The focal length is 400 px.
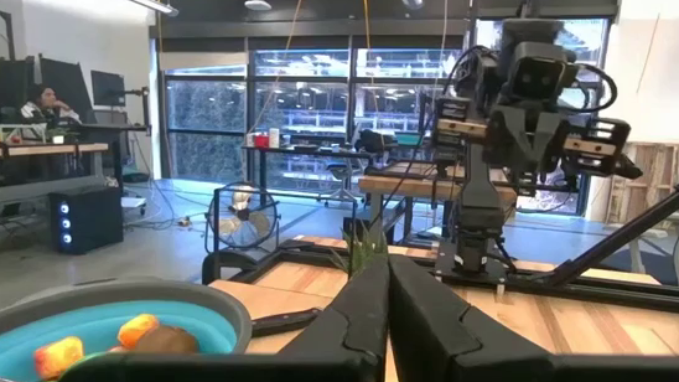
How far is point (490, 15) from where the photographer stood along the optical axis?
399.5 centimetres

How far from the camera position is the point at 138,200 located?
13.527 ft

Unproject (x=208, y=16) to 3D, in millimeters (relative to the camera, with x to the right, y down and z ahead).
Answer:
(-1578, -2105, 4948)

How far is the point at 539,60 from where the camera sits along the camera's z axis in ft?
1.227

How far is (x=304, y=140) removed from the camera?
14.879ft

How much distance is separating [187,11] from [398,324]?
571.6 centimetres

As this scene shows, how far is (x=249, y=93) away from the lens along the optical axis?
16.093ft

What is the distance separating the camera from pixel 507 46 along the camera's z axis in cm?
43.7

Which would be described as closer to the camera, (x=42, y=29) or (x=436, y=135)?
(x=436, y=135)

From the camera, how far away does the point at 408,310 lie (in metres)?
0.079

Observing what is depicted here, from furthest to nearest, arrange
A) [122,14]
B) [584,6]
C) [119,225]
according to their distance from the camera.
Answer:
[122,14]
[584,6]
[119,225]

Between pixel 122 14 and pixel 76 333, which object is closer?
pixel 76 333

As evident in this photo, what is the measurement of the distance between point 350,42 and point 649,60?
9.449 ft

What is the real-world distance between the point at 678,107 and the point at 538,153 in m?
4.272

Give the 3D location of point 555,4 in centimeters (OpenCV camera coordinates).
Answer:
(212.4, -183.3, 387.1)

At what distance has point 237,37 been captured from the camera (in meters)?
4.879

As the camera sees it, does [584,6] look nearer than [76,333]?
No

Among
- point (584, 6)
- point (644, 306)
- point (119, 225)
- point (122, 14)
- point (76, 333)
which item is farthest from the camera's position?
point (122, 14)

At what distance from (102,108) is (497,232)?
417.2cm

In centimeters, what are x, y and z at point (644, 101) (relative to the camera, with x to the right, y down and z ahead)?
(277.8, -81.9, 352.5)

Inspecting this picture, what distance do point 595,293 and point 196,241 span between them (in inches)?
132.39

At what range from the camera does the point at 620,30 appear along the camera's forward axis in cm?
358.3

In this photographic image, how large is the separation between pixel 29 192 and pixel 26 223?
434 mm
